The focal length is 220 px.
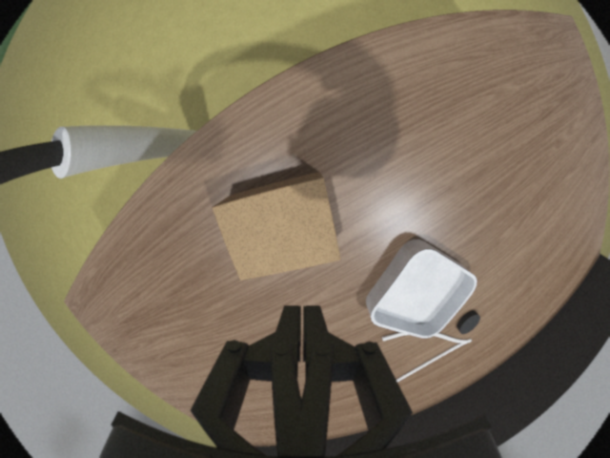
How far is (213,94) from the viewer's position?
74.1 centimetres

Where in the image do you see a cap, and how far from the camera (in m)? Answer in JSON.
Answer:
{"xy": [468, 322], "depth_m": 0.303}

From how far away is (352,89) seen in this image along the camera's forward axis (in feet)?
0.656

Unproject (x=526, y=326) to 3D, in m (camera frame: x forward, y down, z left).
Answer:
(0.359, 0.281, -0.638)

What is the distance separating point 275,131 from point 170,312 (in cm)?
32.8

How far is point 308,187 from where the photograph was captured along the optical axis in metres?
0.187

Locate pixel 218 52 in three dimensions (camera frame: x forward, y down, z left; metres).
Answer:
(0.672, -0.738, 0.362)

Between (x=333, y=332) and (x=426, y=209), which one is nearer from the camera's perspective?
(x=426, y=209)

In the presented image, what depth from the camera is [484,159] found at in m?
0.220

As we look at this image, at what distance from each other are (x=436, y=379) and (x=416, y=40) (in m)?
0.669

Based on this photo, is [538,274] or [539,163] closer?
[539,163]

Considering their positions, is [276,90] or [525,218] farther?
[525,218]

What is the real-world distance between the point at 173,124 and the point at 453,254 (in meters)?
1.059

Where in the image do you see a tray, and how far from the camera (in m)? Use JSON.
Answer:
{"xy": [419, 291], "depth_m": 0.286}

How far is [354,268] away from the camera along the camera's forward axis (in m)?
0.274

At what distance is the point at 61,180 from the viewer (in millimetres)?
824

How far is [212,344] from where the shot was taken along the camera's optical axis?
33.2cm

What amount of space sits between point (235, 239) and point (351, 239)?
0.134m

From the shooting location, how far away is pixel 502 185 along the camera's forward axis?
23.1 centimetres

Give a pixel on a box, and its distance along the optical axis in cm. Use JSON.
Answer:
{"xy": [278, 227], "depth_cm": 20.0}
